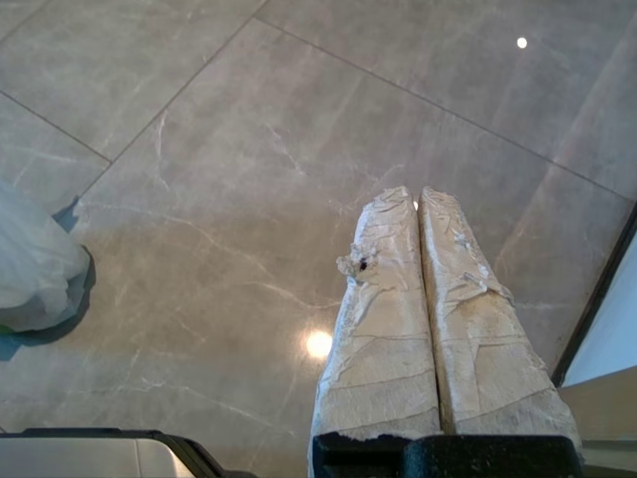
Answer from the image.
**Question:** What's the z-distance of the surface at (267, 250) from the camera?
**Answer:** 80.3 centimetres.

**Question:** Is it the surface at (596, 302) or the surface at (165, 72) that's closer to the camera?
**Answer:** The surface at (596, 302).

**Question:** In this picture, how far from the camera is the surface at (318, 268)?
**Answer:** 78.0 centimetres.

**Question:** How far is the surface at (165, 72) from the surface at (318, 268)?
**Answer:** 50.8 centimetres.

**Question:** What's the distance to the surface at (140, 194) from the camera position?
**Answer:** 87.4 centimetres.

**Question:** Compute the depth of the surface at (546, 38) in camera coordinates.
**Answer:** 90.2 centimetres.

**Question:** Does the surface at (425, 26) lie beyond 40 centimetres of the camera? True or false?
**Answer:** True.

**Question:** How far from the surface at (596, 302) is the surface at (425, 26)?
**Answer:** 61.5 centimetres.

